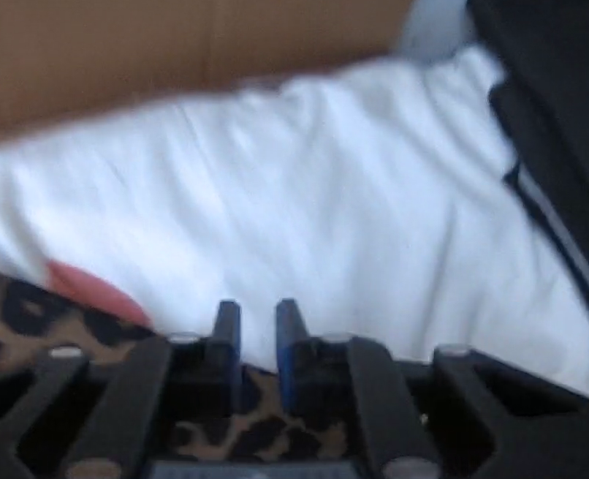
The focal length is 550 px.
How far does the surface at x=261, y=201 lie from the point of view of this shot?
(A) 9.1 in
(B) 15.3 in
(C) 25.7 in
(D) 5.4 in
A
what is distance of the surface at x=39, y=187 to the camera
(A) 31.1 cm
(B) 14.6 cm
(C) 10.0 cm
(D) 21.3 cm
D
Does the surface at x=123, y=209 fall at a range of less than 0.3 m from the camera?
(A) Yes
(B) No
A
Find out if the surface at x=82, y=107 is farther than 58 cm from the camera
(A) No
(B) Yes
A
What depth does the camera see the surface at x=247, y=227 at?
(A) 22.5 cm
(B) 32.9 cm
A
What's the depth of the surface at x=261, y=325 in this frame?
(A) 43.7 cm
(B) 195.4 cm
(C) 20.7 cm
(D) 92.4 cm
C
